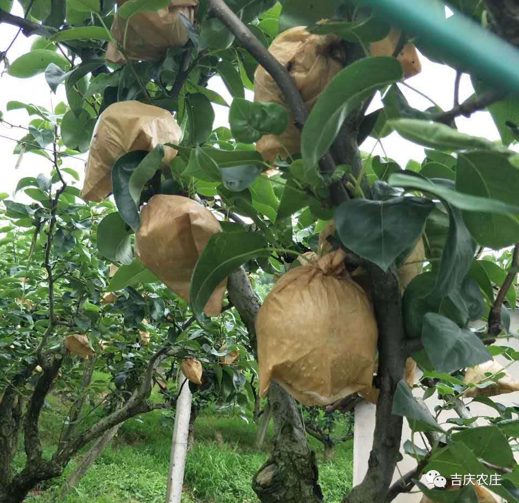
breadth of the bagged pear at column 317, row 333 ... 15.1 cm
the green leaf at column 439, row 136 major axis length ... 11.2 cm
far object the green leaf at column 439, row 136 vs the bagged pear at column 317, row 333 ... The bagged pear
